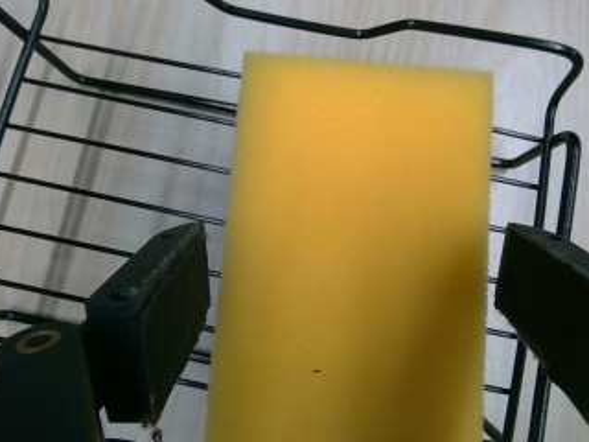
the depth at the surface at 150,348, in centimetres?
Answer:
6.8
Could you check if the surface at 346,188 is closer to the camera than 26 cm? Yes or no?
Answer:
yes
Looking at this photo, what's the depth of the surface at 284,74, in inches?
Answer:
4.2
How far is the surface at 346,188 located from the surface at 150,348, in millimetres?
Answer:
59
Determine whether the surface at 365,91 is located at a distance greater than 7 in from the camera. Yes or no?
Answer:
no
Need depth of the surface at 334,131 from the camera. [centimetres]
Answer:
10.5
